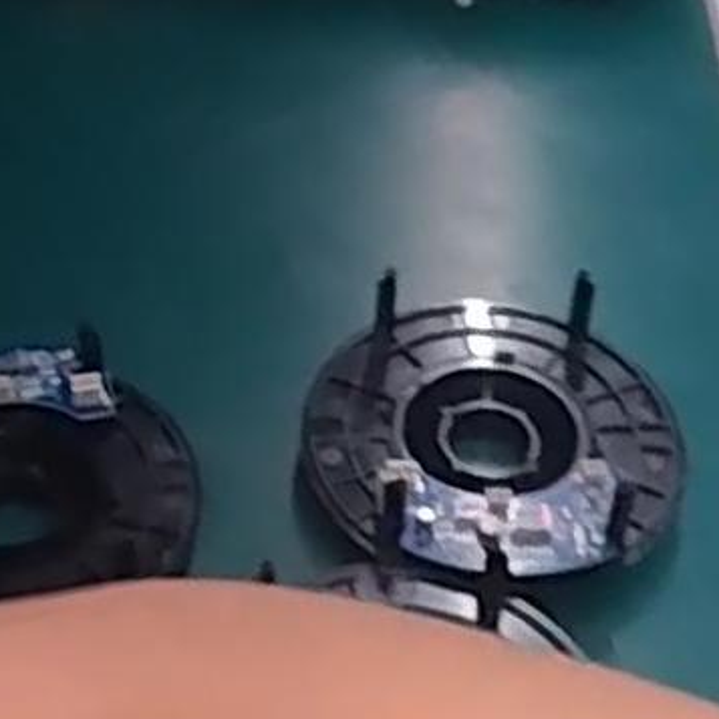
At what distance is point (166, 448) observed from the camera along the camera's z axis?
41.8 centimetres

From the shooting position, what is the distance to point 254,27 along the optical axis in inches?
24.84

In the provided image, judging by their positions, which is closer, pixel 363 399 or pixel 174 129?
pixel 363 399

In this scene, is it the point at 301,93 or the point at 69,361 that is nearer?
the point at 69,361

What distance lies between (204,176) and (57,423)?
0.29 m

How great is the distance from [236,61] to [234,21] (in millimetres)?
21

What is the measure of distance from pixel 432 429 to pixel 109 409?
0.09m

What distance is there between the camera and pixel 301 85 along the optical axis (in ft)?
2.14

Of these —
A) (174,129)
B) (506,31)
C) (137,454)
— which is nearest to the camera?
(137,454)

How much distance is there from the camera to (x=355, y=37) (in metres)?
0.62

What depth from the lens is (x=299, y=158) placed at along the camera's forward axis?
684mm

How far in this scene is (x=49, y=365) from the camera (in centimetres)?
42.0

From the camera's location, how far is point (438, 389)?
43.8cm

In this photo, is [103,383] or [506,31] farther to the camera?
[506,31]

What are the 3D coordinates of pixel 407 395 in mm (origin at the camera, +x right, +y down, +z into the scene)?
(14, 10, 441)

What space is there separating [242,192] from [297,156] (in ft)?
0.11

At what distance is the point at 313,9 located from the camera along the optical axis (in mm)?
621

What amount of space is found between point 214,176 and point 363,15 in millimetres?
116

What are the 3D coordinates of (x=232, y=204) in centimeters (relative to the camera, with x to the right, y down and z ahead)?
(-6.0, -7.4, 69.9)

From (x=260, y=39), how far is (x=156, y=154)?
0.275 feet

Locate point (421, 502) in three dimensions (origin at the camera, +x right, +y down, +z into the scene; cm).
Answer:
(1.6, 3.7, 39.1)

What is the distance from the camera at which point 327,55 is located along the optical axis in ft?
2.09

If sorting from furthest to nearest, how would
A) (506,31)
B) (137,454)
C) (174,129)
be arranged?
1. (174,129)
2. (506,31)
3. (137,454)
